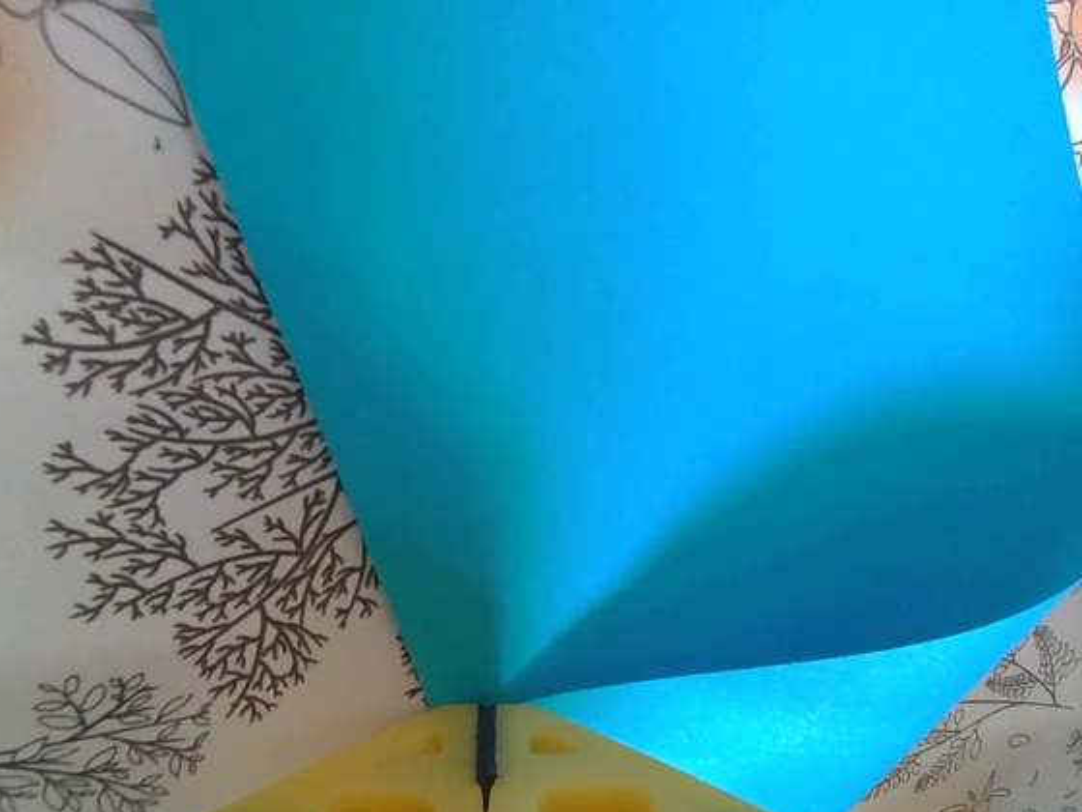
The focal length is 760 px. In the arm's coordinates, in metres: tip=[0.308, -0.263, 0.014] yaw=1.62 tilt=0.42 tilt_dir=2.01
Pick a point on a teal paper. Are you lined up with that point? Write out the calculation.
Teal paper: at (677, 304)
Where the gripper would land: (484, 740)
Gap right in the image ≈ 0.023 m
Gap up in the image ≈ 0.053 m
Image right, in the arm's axes = (cos(yaw), sin(yaw)) = (cos(1.62), sin(1.62)) = (-0.049, 0.999)
Image up, in the arm's axes = (-sin(yaw), cos(yaw)) = (-0.999, -0.049)
Move = gap right × image right + gap up × image up = 0.023 × (-0.049, 0.999) + 0.053 × (-0.999, -0.049) = (-0.054, 0.020) m
Target = tip + move = (0.308, -0.263) + (-0.054, 0.020) = (0.254, -0.243) m
Distance to move = √((-0.054)² + 0.020²) = 0.058 m
Lined up (within 0.02 m)? 0.058 ≥ 0.02, so no
